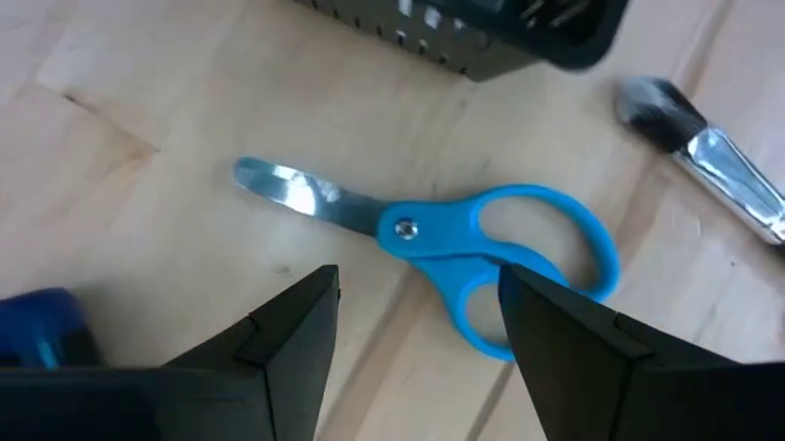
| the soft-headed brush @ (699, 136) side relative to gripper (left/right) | right |
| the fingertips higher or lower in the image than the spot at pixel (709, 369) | higher |
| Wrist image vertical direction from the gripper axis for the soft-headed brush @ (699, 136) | up |
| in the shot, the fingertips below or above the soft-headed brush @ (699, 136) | below |
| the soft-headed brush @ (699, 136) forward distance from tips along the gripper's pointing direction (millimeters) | 37 |
